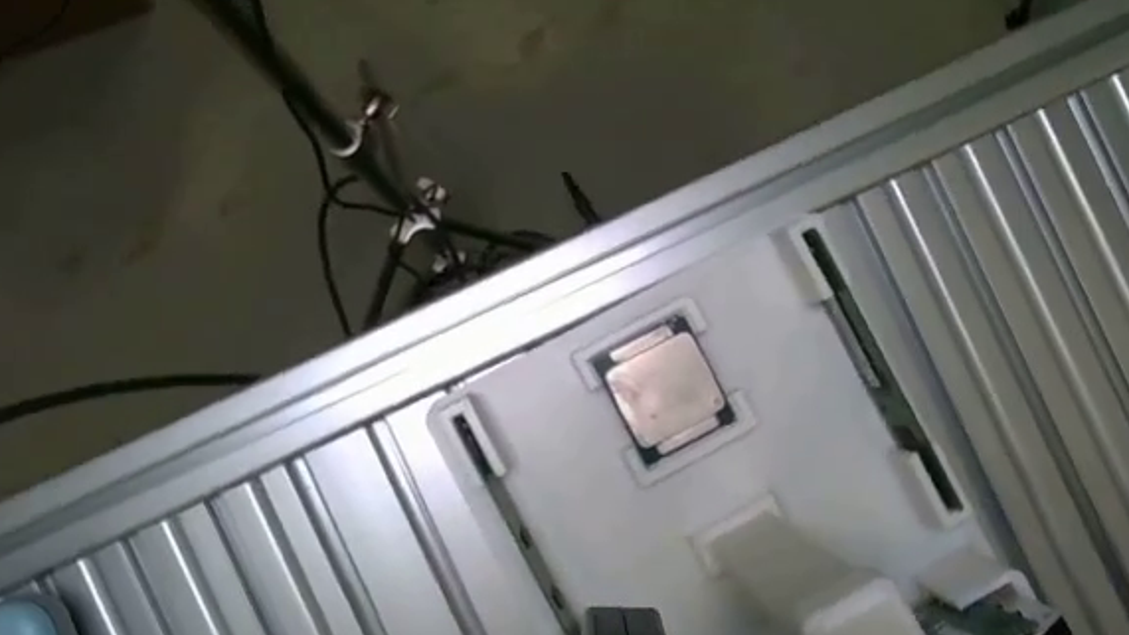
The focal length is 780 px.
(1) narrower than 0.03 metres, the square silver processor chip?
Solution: nope
